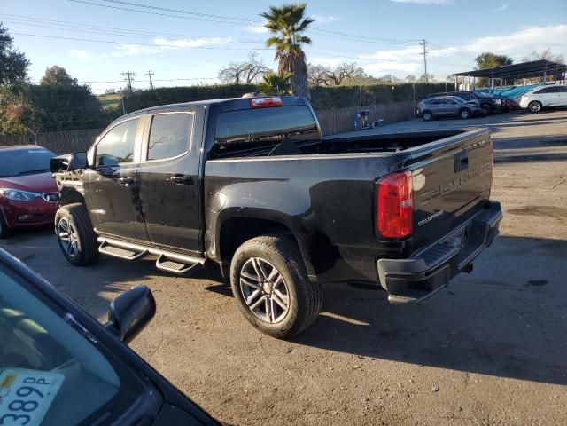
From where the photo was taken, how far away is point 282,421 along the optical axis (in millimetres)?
2893

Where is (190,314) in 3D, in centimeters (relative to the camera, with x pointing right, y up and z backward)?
(-91, -98, -450)

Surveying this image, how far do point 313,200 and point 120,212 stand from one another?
2.80 metres

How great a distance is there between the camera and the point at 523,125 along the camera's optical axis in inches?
885

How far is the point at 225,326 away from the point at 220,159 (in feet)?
4.94

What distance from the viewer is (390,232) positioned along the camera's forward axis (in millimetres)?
3070

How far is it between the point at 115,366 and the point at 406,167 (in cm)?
217

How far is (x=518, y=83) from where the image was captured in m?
70.1

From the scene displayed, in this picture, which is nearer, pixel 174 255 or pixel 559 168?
pixel 174 255

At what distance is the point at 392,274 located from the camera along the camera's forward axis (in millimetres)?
3090

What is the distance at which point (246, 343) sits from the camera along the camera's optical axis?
389 cm

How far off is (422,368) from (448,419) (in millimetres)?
572

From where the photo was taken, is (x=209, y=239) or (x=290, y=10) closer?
(x=209, y=239)

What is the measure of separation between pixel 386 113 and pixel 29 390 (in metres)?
34.1

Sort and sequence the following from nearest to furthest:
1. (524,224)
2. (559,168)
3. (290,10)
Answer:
1. (524,224)
2. (559,168)
3. (290,10)

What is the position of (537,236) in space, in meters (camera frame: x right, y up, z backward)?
(3.27, -0.30, -5.97)

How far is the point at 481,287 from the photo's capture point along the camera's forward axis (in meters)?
4.62

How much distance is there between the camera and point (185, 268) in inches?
176

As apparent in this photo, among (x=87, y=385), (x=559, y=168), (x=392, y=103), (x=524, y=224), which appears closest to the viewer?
(x=87, y=385)

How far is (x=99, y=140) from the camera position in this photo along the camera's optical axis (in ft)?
18.5

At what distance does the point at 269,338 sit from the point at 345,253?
3.78ft

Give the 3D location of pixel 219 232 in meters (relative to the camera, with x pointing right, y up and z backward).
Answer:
(-0.57, -0.18, -4.12)
